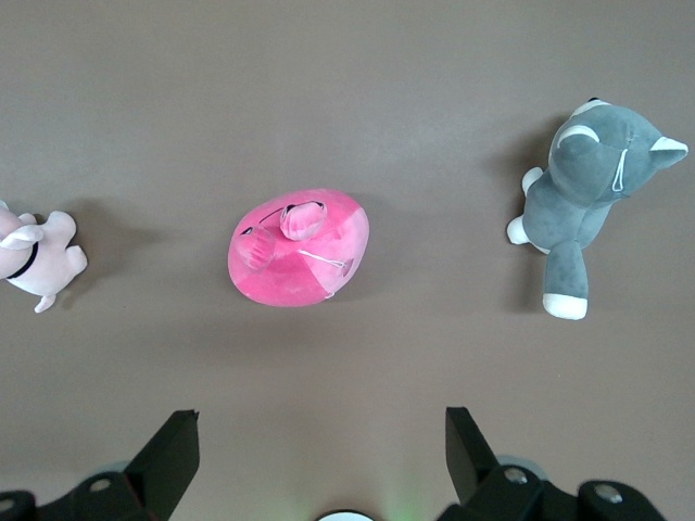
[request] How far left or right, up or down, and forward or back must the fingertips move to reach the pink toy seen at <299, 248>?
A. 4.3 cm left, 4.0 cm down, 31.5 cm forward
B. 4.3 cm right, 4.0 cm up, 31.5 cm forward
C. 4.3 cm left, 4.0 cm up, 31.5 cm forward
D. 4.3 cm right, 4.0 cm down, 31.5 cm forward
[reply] C
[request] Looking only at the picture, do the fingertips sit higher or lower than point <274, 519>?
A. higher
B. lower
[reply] A
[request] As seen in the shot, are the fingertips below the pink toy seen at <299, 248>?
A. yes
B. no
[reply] A
